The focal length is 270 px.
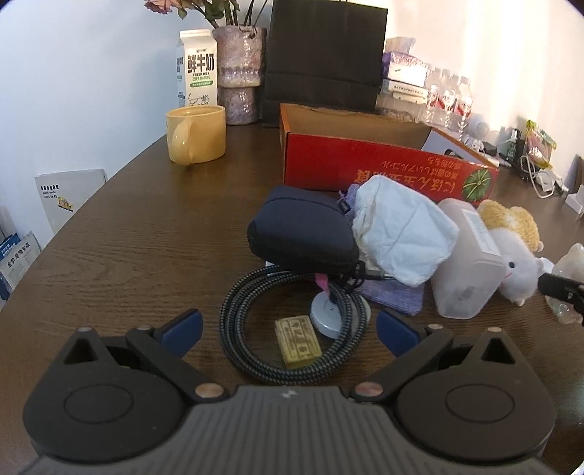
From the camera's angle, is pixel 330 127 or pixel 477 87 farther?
pixel 477 87

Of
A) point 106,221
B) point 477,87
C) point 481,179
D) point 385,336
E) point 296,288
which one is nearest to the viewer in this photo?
point 385,336

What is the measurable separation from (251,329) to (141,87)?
2.542 feet

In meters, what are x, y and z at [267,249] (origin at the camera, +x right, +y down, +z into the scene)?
(-0.013, 0.003, 0.159)

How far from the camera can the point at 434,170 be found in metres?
0.317

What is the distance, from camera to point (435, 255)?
0.174 metres

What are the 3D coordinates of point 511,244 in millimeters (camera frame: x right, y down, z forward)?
(210, 1, 195)

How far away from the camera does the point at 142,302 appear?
0.179 metres

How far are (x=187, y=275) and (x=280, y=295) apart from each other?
0.077 meters

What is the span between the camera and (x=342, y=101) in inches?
21.69

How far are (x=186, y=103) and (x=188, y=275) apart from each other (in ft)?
1.457

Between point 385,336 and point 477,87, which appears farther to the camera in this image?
point 477,87

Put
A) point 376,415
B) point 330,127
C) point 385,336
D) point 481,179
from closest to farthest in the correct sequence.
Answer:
point 376,415, point 385,336, point 481,179, point 330,127

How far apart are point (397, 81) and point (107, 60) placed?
802 millimetres

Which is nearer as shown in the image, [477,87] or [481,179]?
[481,179]

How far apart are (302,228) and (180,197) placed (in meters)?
0.201

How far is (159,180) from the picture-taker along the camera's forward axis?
1.118ft

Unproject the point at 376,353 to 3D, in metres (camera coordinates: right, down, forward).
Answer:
(0.056, 0.072, 0.162)

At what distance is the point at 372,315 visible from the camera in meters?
0.188

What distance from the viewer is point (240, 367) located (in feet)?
0.465

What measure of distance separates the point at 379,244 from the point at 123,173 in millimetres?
378

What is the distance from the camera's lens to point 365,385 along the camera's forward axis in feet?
0.202

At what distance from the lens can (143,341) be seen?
0.258ft
